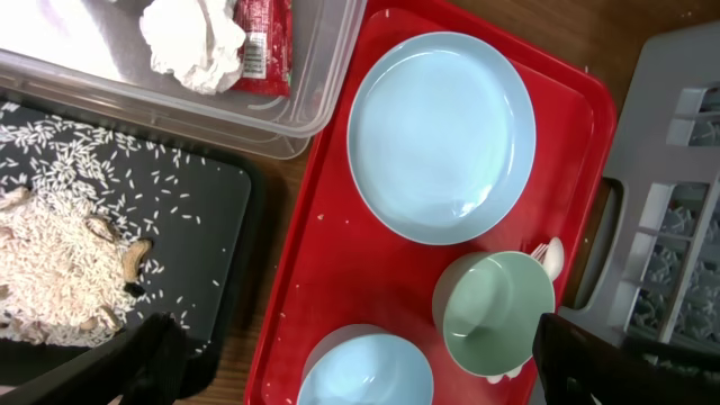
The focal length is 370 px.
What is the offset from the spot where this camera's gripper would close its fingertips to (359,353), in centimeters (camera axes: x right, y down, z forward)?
(0.0, 10.7, 24.7)

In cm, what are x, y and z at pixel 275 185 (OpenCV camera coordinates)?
(-7.1, -1.6, 30.5)

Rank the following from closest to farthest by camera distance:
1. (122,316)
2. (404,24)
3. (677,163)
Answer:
(122,316) < (404,24) < (677,163)

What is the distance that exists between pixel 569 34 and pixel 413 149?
0.213 meters

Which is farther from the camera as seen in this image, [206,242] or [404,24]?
[404,24]

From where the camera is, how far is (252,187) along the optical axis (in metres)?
0.299

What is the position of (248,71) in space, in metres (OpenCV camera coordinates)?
(-0.085, -0.101, 0.276)

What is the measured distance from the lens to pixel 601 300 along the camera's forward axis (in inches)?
14.70

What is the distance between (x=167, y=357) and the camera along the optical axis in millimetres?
87

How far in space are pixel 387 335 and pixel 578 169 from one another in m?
0.273

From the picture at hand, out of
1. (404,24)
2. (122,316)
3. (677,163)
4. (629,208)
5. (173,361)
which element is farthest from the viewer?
(629,208)

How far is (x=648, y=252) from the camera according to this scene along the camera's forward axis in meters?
0.348

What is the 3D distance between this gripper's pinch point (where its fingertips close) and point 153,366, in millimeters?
48

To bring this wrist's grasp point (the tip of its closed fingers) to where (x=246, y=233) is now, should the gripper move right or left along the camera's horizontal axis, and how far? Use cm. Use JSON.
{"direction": "left", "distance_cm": 9.3}

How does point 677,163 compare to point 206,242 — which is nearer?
point 206,242

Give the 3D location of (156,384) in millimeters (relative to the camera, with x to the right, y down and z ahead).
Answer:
(-47, 42, 84)

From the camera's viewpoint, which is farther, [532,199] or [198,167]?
[532,199]

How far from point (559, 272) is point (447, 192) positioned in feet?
0.519

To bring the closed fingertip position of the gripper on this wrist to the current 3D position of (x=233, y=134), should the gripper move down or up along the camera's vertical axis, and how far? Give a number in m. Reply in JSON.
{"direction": "up", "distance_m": 0.089}

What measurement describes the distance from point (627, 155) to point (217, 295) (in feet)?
1.420

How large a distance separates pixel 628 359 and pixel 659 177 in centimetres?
37.9

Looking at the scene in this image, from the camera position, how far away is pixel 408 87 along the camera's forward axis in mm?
325

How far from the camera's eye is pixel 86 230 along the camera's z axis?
26.7 cm

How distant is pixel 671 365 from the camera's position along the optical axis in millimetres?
241

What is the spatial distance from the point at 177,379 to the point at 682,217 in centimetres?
41.8

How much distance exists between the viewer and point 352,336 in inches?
12.07

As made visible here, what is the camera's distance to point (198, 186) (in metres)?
0.287
